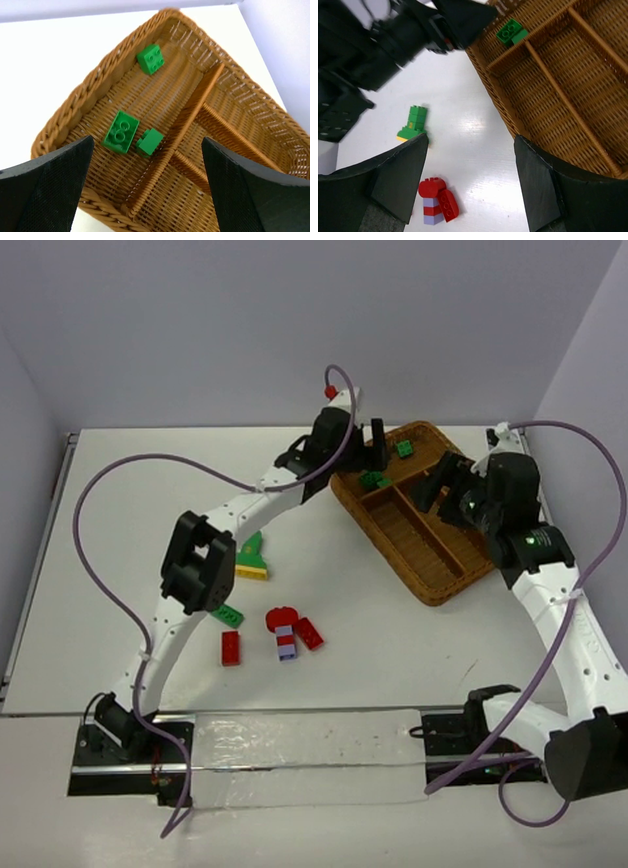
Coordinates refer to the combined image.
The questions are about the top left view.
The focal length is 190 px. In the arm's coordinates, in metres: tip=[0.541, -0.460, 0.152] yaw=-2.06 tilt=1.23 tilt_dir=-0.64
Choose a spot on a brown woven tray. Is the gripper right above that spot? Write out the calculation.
Brown woven tray: at (82, 94)
Going straight down, the gripper lands at: (117, 154)
Error right in the image ≈ -0.051 m
Error up in the image ≈ 0.054 m
Image right, in the arm's axes = (cos(yaw), sin(yaw)) = (cos(-2.06), sin(-2.06)) = (-0.470, -0.883)
Image up, in the arm's axes = (-sin(yaw), cos(yaw)) = (0.883, -0.470)
Move = error right · image right + error up · image up = -0.051 · (-0.470, -0.883) + 0.054 · (0.883, -0.470) = (0.072, 0.020) m
New position = tip + move = (0.541, -0.460) + (0.072, 0.020) = (0.613, -0.440) m
Length of the move = √(0.072² + 0.020²) = 0.075 m
Lined up (within 0.02 m)? 0.075 ≥ 0.02, so no
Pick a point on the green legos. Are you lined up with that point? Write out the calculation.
Green legos: at (121, 133)
Going straight down, the gripper lands at: (117, 154)
Error right in the image ≈ 0.000 m
Error up in the image ≈ 0.025 m
Image right, in the arm's axes = (cos(yaw), sin(yaw)) = (cos(-2.06), sin(-2.06)) = (-0.470, -0.883)
Image up, in the arm's axes = (-sin(yaw), cos(yaw)) = (0.883, -0.470)
Move = error right · image right + error up · image up = 0.000 · (-0.470, -0.883) + 0.025 · (0.883, -0.470) = (0.022, -0.012) m
New position = tip + move = (0.541, -0.460) + (0.022, -0.012) = (0.563, -0.472) m
Length of the move = √(0.022² + (-0.012)²) = 0.025 m
Lined up (within 0.02 m)? 0.025 ≥ 0.02, so no
